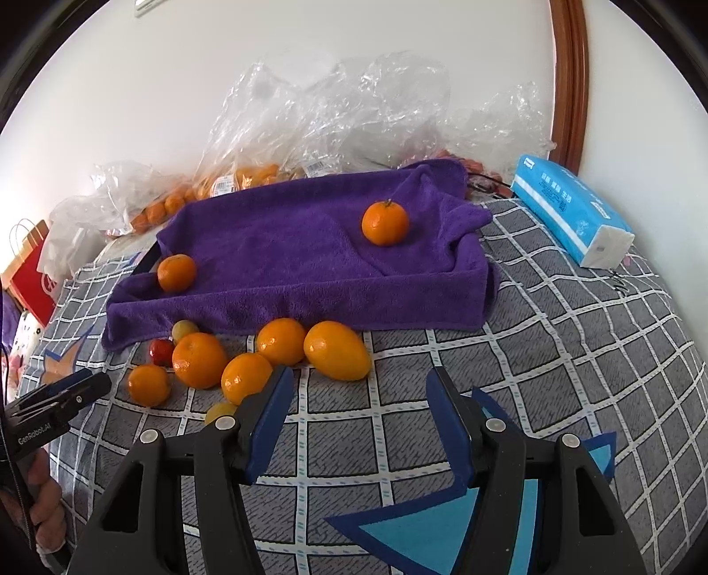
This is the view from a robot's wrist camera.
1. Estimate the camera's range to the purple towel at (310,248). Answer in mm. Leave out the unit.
253
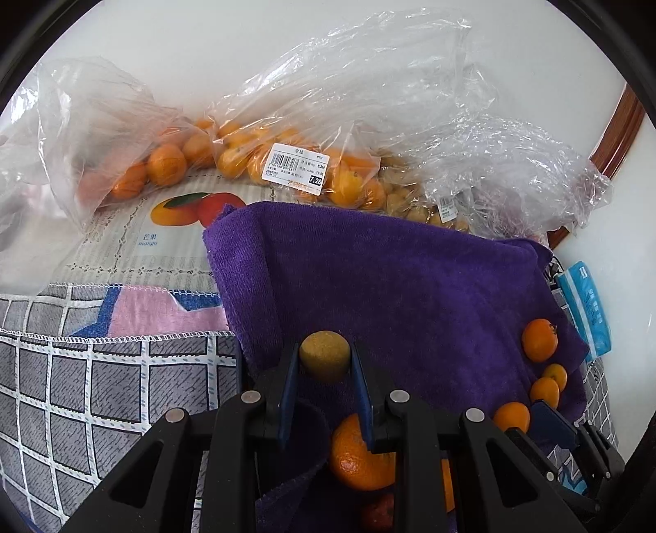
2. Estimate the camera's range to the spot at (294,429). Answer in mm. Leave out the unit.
99
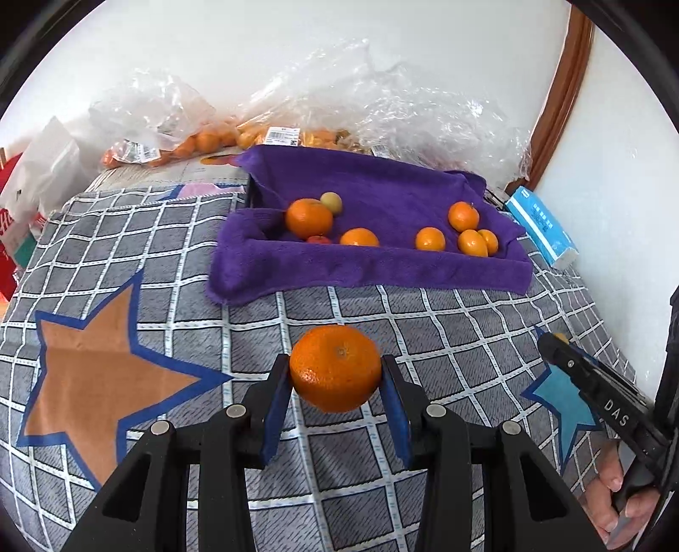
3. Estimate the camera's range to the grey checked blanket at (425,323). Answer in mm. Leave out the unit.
206
